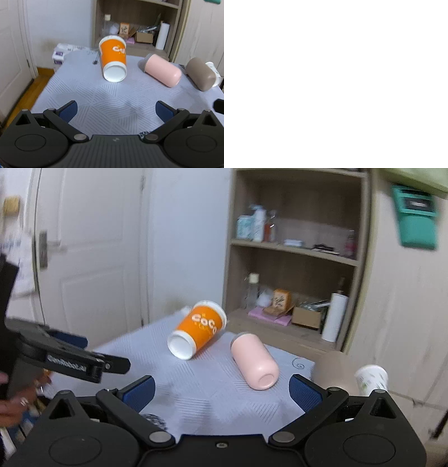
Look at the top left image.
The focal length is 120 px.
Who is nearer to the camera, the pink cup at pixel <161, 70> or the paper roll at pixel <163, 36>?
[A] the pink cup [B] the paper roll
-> A
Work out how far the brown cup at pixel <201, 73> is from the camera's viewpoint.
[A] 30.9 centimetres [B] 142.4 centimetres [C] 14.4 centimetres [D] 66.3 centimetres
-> A
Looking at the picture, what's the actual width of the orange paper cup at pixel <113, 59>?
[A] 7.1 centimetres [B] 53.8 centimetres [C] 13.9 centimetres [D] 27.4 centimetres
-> A
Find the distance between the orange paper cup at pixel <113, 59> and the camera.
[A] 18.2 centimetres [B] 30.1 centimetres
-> B
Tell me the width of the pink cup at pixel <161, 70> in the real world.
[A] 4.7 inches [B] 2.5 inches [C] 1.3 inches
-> B
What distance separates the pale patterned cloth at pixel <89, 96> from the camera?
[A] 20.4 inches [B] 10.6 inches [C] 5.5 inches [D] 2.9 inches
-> B
